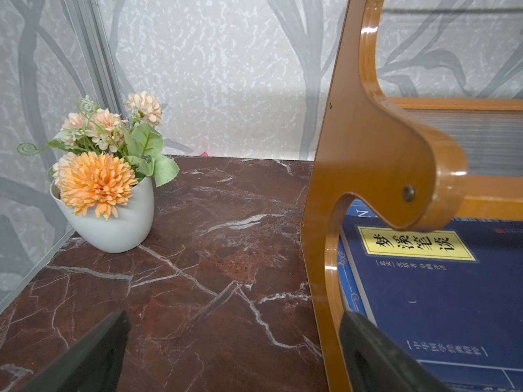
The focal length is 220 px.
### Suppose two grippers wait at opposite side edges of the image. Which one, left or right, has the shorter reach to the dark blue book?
right

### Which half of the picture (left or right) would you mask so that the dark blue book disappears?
right

